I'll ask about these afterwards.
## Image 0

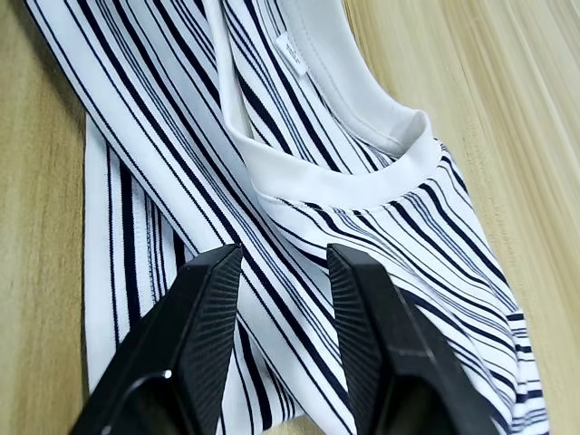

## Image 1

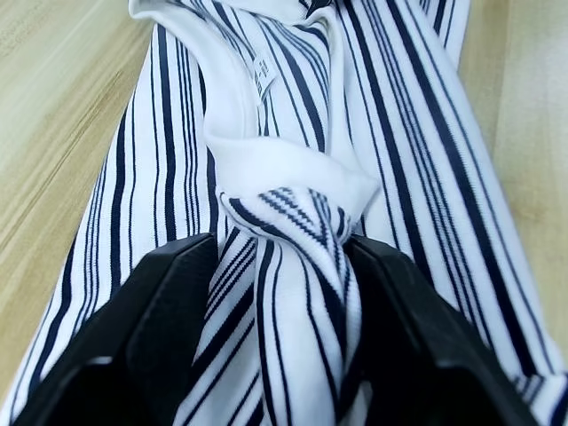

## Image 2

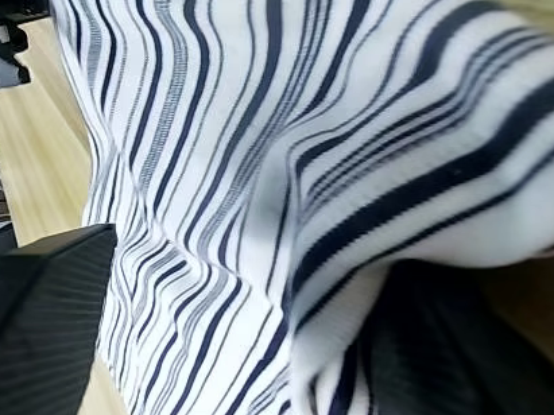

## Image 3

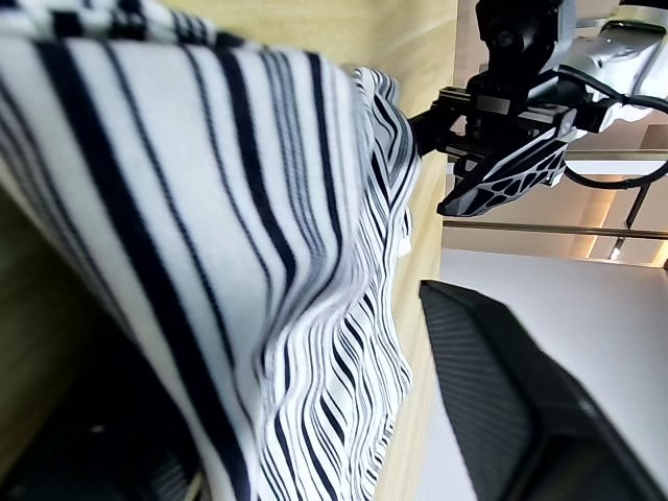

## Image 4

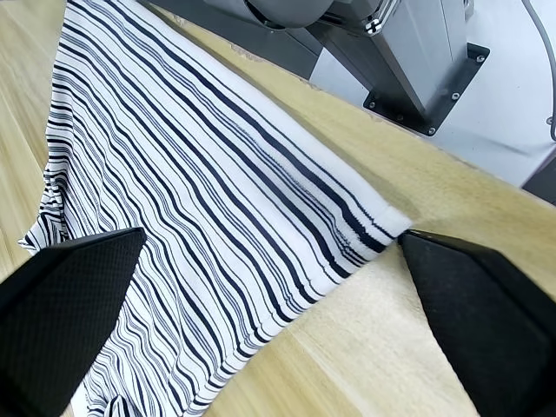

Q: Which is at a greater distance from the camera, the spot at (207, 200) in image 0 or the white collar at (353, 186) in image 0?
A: I think the white collar at (353, 186) in image 0.
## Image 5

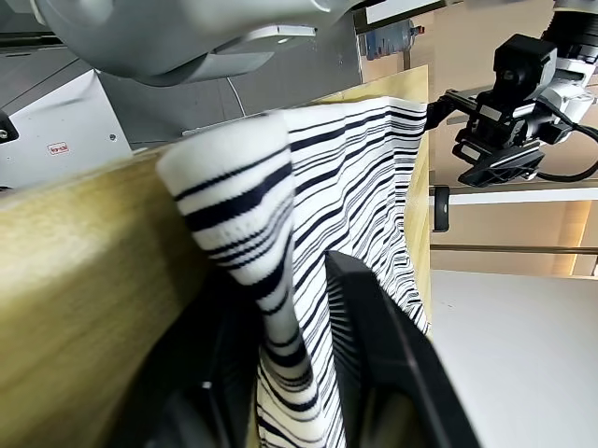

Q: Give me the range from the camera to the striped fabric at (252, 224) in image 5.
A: 61 millimetres, roughly.
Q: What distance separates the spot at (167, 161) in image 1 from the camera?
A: 121 millimetres from the camera.
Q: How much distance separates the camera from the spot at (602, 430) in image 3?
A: Roughly 50 millimetres.
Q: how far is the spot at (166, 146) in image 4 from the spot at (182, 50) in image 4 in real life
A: It's about 55 millimetres.
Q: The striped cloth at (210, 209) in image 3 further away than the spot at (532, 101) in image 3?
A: No
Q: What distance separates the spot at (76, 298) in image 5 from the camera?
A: It's about 56 millimetres away.
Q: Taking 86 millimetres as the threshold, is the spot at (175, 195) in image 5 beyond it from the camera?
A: No
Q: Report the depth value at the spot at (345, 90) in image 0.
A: About 160 millimetres.
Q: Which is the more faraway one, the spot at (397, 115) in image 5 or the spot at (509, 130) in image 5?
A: My answer is the spot at (509, 130) in image 5.
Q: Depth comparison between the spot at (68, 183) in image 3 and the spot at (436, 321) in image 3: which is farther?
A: I'd go with the spot at (436, 321) in image 3.
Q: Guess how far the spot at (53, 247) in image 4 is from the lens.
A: I'd estimate 65 millimetres.
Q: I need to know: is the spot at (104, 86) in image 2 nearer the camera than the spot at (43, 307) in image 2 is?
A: No
